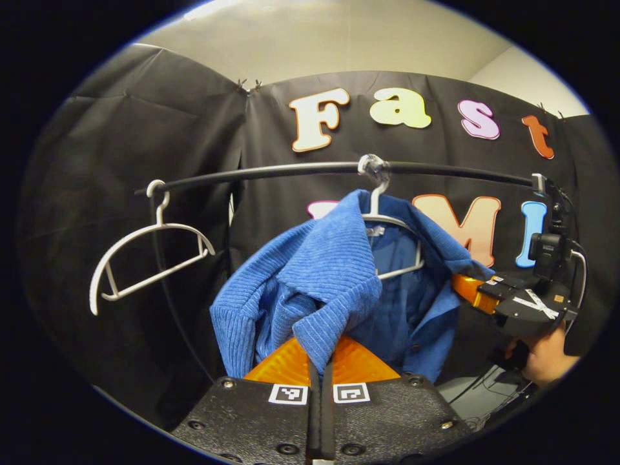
Give the pixel coordinates of a black rail. (294, 171)
Checking: how far is the point at (333, 316) from the point at (202, 103)? No need to be exact. Don't use digits. eight hundred seventy-one millimetres
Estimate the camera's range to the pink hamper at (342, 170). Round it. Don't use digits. not found
How far away from the viewer does the point at (380, 225) sit? No need to be exact. Don't use digits. two hundred sixty-four millimetres
